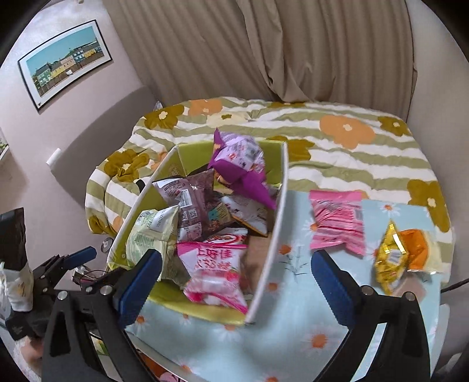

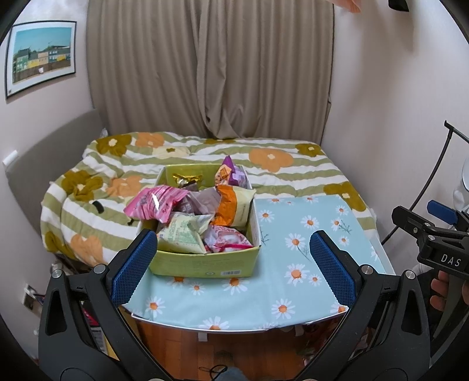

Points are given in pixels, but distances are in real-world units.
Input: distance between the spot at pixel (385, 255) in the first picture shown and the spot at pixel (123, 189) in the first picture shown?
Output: Going straight from the spot at pixel (385, 255) in the first picture shown to the spot at pixel (123, 189) in the first picture shown covers 105 cm.
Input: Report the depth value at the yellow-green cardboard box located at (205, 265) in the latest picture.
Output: The depth of the yellow-green cardboard box located at (205, 265) in the latest picture is 32 cm.
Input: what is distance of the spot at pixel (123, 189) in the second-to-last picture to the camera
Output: Measured from the camera, the spot at pixel (123, 189) in the second-to-last picture is 82 cm away.
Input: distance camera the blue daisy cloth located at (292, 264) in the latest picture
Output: The blue daisy cloth located at (292, 264) in the latest picture lies at roughly 40 cm from the camera.
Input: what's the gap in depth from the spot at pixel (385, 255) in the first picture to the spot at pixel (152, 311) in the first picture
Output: Taking the spot at pixel (385, 255) in the first picture as the reference, the spot at pixel (152, 311) in the first picture is farther away by 8 cm.
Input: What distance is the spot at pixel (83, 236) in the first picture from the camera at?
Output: The range from the camera to the spot at pixel (83, 236) in the first picture is 93 cm.
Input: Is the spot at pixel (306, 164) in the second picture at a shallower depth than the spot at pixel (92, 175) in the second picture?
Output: No
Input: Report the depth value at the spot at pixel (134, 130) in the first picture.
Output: The scene depth at the spot at pixel (134, 130) in the first picture is 99 cm.
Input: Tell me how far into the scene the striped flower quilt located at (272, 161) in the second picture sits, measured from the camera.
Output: The distance from the camera to the striped flower quilt located at (272, 161) in the second picture is 113 cm.
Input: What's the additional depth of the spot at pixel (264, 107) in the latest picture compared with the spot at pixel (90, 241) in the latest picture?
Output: The extra depth of the spot at pixel (264, 107) in the latest picture over the spot at pixel (90, 241) in the latest picture is 82 cm.
